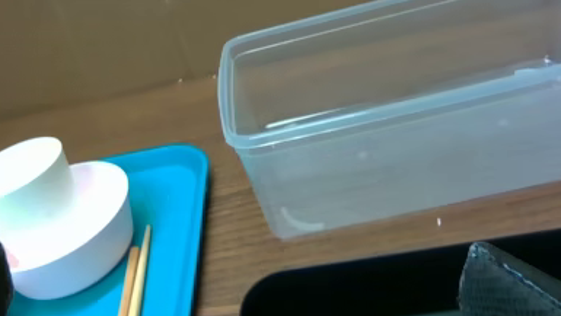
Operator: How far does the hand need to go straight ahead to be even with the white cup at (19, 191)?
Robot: 194 mm
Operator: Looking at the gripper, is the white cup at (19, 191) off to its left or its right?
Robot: left
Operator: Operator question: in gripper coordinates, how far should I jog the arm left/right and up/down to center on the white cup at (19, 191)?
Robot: left 148 mm, then down 125 mm
